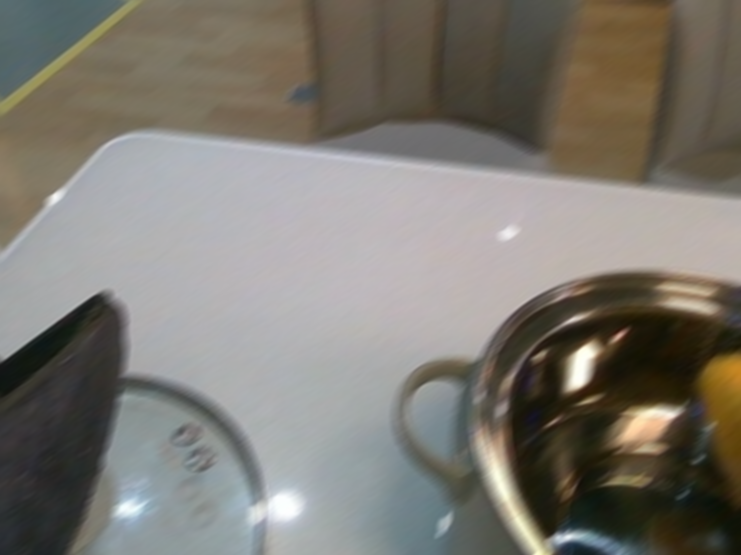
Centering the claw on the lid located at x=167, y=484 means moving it 13.6 centimeters left and 35.0 centimeters down.
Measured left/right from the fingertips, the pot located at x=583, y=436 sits 11.6 centimeters right.
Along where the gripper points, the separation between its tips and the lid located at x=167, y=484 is 24.5 centimeters.
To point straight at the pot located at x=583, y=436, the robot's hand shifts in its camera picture down.
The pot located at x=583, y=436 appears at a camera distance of 44.6 centimeters.
